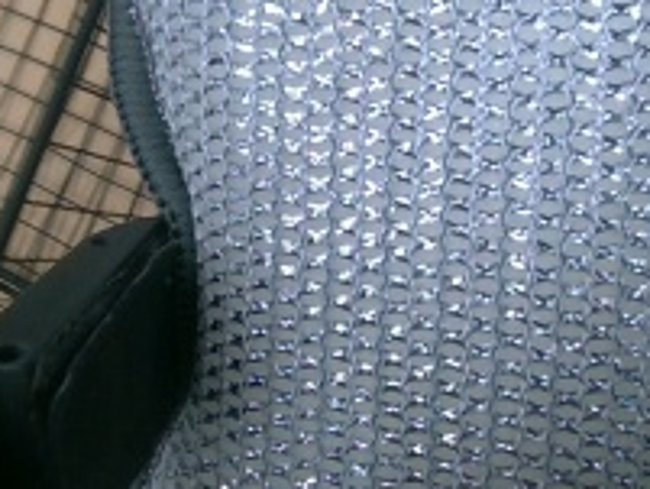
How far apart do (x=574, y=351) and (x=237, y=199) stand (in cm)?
4.2

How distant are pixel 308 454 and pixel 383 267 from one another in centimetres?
2.4

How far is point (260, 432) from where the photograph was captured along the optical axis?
8.6cm

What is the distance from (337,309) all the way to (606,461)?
0.036 metres

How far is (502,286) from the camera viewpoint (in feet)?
0.256

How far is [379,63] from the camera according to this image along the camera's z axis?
7.7cm

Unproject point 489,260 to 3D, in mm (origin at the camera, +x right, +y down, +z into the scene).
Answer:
(19, 2, 78)

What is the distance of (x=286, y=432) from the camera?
0.085 meters

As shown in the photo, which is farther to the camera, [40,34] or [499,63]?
[40,34]

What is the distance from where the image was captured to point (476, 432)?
0.265 ft

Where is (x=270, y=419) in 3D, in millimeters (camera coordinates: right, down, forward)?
(-6, 21, 85)

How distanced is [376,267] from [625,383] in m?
0.032

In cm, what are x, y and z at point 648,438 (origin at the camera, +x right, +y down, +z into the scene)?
(3.8, 2.3, 8.0)

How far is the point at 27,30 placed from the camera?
10.54 inches

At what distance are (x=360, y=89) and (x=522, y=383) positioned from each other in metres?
0.038

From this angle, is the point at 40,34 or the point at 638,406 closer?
the point at 638,406

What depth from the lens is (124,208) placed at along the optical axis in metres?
0.246

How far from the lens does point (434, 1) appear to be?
0.246 feet

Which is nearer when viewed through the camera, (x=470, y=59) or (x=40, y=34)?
(x=470, y=59)

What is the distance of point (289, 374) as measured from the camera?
84 mm

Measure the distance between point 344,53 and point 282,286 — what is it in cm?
2.8
